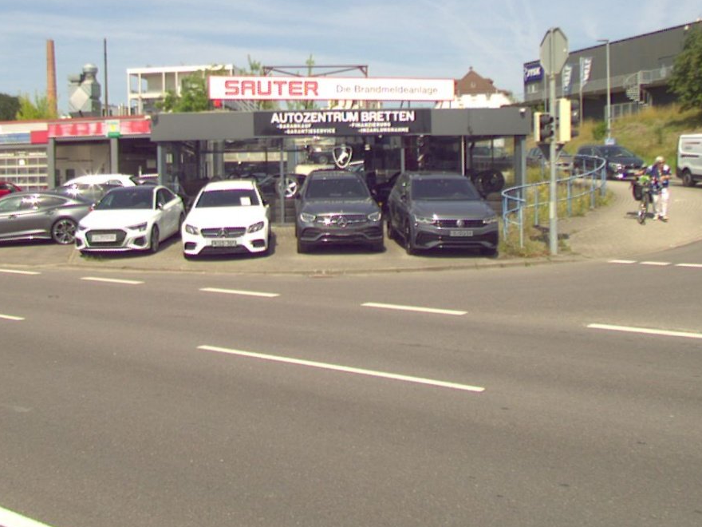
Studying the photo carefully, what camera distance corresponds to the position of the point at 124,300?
460 inches

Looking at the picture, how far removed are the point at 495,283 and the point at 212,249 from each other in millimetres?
5825

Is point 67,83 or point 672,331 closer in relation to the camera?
point 672,331

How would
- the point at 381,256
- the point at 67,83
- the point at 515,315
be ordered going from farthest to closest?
1. the point at 67,83
2. the point at 381,256
3. the point at 515,315

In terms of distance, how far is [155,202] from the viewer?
18703 mm

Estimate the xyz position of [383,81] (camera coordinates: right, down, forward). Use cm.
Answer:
(99, -557, 2496)

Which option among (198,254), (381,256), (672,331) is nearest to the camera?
(672,331)

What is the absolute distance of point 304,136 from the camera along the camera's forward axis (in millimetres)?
22059

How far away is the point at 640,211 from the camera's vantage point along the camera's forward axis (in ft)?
66.4

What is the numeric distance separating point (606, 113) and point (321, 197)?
220 feet

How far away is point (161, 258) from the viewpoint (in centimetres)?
1766

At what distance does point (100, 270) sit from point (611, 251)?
10.7 m

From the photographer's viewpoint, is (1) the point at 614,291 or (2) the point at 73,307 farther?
(1) the point at 614,291

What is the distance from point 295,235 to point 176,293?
304 inches

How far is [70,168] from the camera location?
54115 mm

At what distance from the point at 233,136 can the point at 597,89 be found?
2619 inches

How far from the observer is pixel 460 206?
16909 mm

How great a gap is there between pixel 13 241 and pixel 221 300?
10.4 meters

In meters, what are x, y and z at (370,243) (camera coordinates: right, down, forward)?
(0.38, -0.41, 16.88)

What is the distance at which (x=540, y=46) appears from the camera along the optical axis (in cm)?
1680

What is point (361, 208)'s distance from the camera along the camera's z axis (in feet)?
56.4

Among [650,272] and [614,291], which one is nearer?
[614,291]

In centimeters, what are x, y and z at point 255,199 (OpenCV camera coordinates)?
(-220, -144, 1811)
